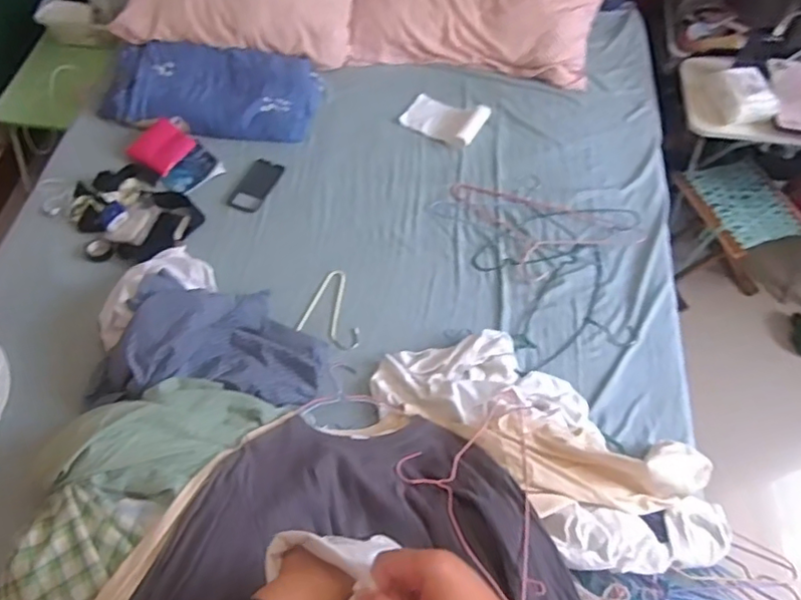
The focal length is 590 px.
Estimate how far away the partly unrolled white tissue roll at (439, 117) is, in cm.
152.9
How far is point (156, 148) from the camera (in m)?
1.45
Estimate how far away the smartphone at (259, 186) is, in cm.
143.7
